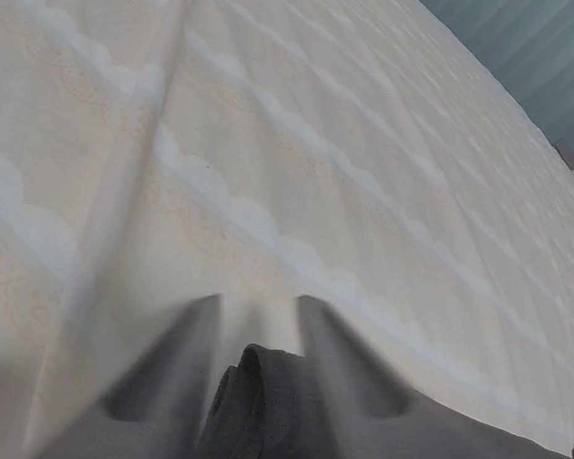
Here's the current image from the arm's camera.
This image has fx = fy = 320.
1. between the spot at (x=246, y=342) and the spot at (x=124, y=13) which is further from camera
spot at (x=124, y=13)
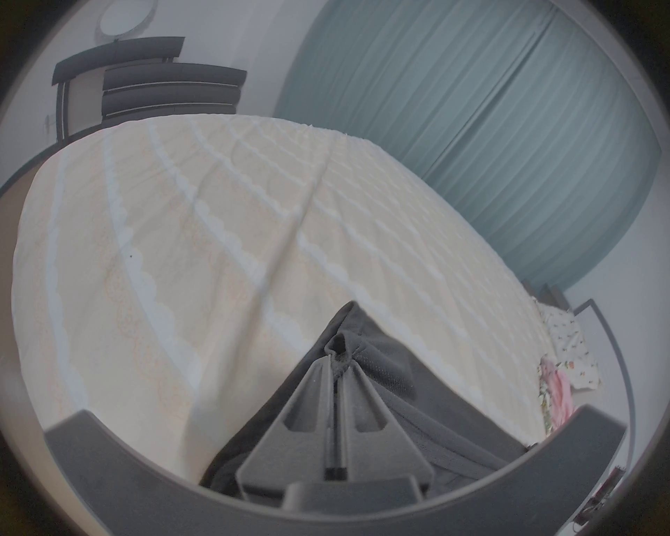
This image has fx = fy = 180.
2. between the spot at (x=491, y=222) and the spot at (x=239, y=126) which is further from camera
spot at (x=491, y=222)
